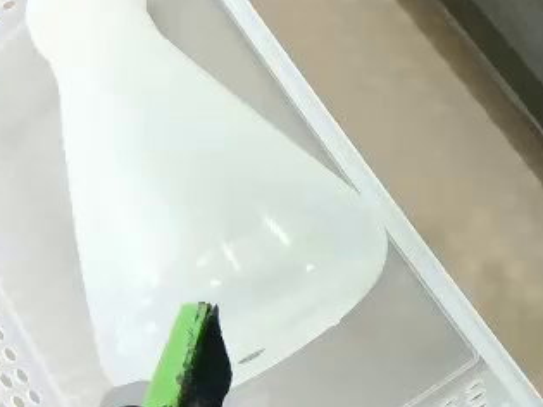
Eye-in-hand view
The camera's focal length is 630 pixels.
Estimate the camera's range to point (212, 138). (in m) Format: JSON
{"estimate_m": 0.192}
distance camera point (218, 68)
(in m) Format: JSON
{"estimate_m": 0.270}
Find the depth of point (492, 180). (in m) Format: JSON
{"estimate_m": 0.238}
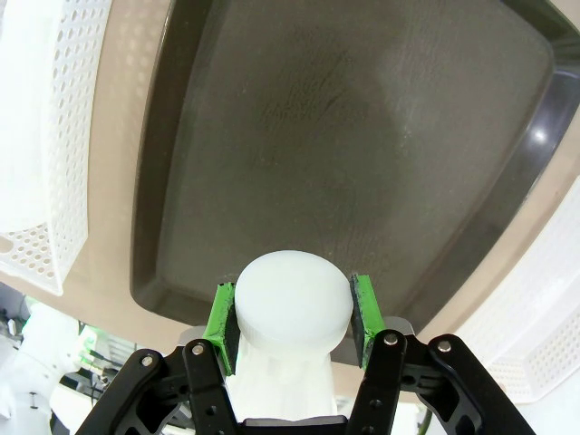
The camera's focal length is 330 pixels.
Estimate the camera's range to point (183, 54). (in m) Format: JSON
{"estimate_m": 0.186}
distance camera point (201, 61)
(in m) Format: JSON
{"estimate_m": 0.198}
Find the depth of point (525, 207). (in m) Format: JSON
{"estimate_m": 0.253}
